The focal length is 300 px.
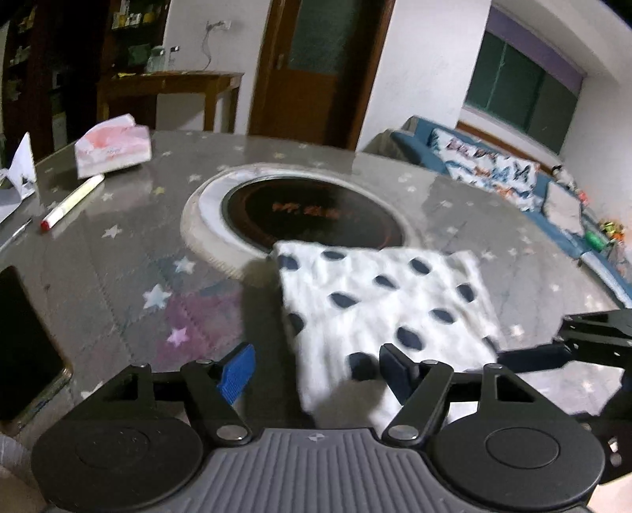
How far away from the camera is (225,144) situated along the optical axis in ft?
1.757

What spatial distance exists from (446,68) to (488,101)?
44.08 inches

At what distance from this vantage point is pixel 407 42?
64.59 inches

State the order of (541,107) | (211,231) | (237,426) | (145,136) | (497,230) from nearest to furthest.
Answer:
1. (237,426)
2. (211,231)
3. (145,136)
4. (497,230)
5. (541,107)

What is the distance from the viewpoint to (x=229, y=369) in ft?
0.356

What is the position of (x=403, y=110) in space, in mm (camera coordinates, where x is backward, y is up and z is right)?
(-2039, 1344, 681)

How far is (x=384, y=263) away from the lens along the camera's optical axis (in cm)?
26.0

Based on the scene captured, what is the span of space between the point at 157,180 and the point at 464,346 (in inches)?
16.67

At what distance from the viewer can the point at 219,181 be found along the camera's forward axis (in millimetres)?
394

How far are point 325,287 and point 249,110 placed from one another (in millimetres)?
2304

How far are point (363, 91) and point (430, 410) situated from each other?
2.387 m

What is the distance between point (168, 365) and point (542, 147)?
3831 mm

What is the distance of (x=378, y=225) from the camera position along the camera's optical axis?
38.3 centimetres

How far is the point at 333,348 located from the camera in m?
0.162

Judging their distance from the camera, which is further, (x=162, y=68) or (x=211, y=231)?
(x=162, y=68)

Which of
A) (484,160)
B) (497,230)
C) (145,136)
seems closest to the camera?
(145,136)

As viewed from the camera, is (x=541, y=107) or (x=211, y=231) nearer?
(x=211, y=231)

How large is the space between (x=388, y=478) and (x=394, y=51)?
8.155 feet

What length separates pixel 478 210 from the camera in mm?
548

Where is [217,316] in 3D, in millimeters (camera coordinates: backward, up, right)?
(-208, -30, -75)

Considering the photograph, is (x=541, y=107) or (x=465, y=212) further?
(x=541, y=107)

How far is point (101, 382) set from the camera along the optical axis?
0.461 feet

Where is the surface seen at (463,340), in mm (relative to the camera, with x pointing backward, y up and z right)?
(-196, -48, 107)
